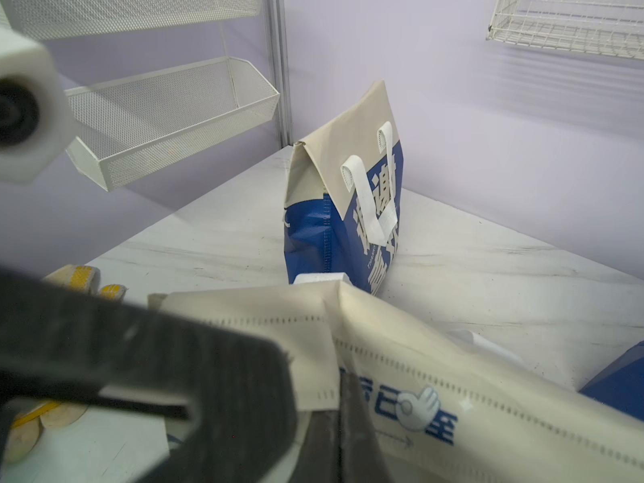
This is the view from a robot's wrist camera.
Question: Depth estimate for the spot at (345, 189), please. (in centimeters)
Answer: About 27.5 centimeters

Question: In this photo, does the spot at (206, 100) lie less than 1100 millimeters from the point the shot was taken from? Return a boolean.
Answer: True

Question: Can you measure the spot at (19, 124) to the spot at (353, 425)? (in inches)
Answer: About 5.1 inches

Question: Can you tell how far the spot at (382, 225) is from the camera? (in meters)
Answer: About 0.376 meters

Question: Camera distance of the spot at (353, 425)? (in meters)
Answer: About 0.070 meters

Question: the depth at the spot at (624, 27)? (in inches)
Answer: About 12.8 inches

